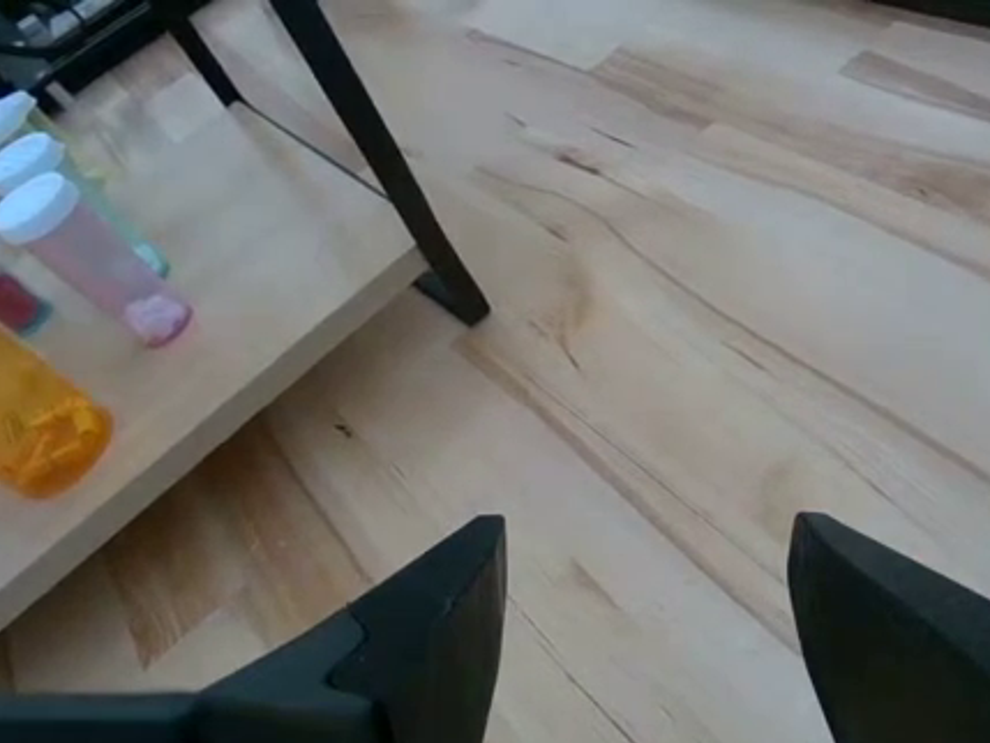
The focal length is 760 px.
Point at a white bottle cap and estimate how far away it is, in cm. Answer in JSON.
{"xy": [31, 211], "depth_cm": 23.5}
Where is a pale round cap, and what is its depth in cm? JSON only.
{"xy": [31, 158], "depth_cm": 25.9}
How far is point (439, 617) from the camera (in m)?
0.075
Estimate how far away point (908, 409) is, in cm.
22.1
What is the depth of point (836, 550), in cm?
9.0
